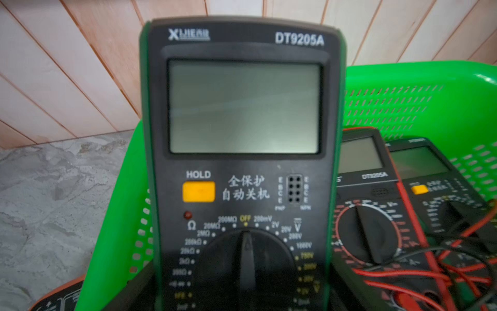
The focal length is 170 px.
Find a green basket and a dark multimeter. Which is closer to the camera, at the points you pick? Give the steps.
Green basket: at (403, 73), depth: about 17.3 cm
Dark multimeter: at (243, 161), depth: about 6.8 cm
Depths: 6.8 < 17.3
Answer: dark multimeter
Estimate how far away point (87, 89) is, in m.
0.238
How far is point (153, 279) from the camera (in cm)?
7.8
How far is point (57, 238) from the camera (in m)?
0.205
